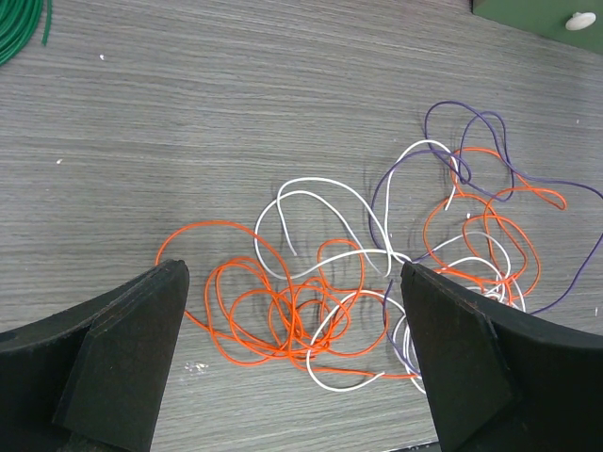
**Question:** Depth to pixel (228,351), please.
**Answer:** ~0.254 m

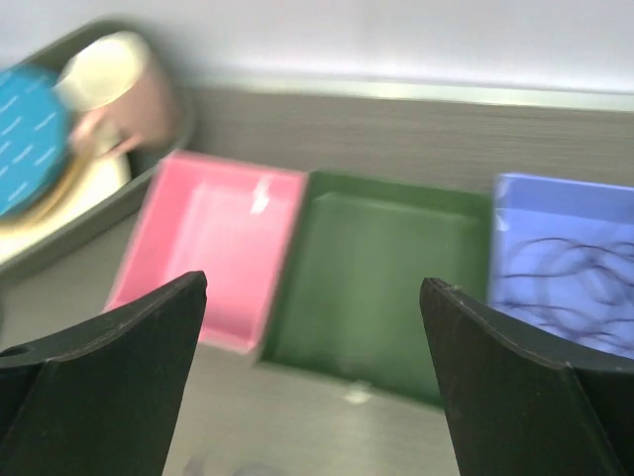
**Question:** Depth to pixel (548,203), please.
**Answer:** ~0.376 m

